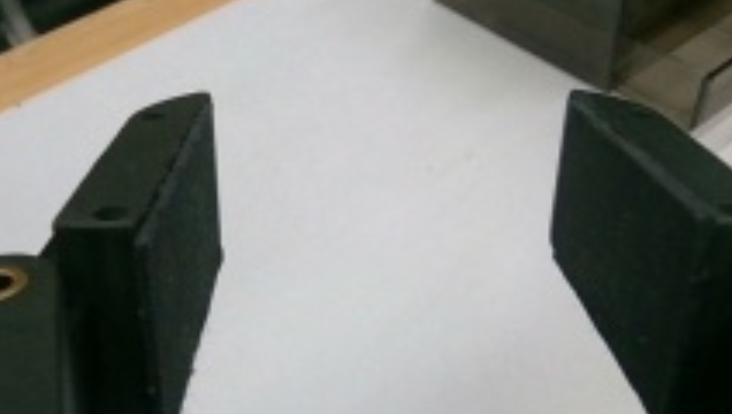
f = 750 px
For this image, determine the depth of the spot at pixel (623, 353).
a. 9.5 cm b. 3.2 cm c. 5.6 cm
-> a.
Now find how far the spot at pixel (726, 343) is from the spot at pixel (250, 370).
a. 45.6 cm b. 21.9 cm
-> b.
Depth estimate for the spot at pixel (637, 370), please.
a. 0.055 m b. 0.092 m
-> b.
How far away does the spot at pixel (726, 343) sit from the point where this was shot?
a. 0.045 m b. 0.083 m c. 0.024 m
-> b.
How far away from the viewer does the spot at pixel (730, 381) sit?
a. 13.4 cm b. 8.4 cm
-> b.
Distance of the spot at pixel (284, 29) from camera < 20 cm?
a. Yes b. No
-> b.
